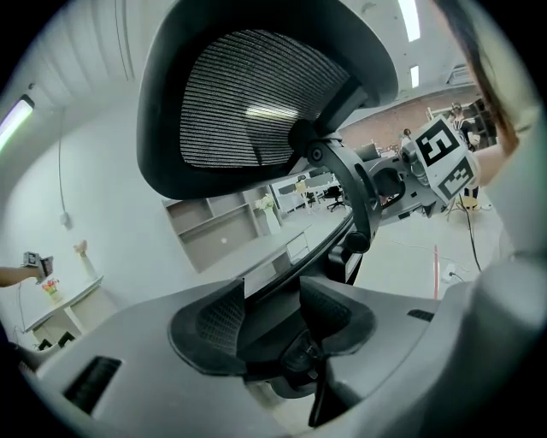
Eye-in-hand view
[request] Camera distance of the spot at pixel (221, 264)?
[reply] 906 mm, roughly.
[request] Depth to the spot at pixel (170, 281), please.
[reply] The depth is 760 mm.
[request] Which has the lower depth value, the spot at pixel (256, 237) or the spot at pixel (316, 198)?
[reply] Closer: the spot at pixel (256, 237)
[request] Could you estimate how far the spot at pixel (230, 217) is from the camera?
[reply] 1089 mm from the camera.
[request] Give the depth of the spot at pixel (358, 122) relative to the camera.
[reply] Depth: 3669 mm.
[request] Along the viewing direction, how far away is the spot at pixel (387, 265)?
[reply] Looks like 1109 mm.
